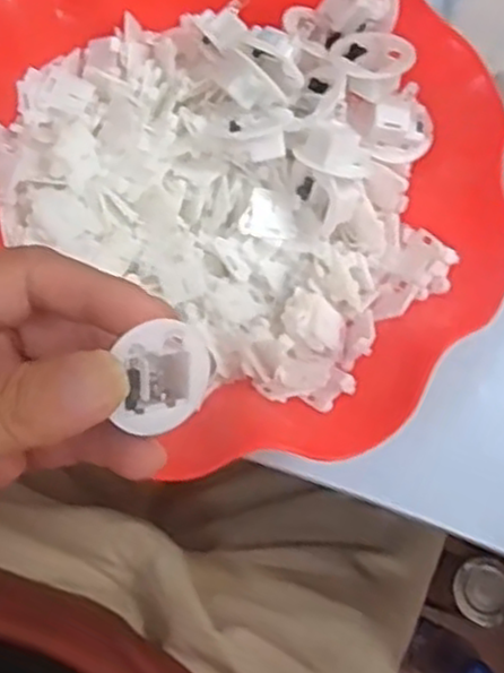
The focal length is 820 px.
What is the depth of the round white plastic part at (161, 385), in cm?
22.9
